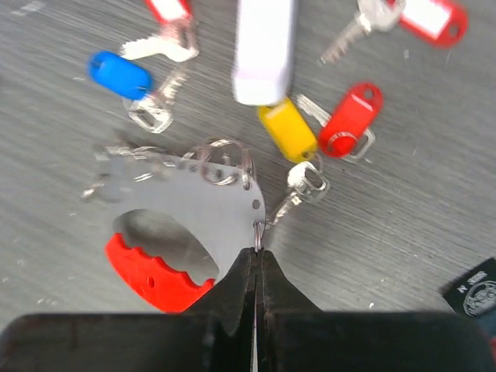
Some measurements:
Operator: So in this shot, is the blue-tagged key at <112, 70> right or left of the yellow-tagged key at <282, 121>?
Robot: left
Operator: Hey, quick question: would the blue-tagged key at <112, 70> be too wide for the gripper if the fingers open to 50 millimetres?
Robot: No.
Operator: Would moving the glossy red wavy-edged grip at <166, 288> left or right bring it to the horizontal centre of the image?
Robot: right
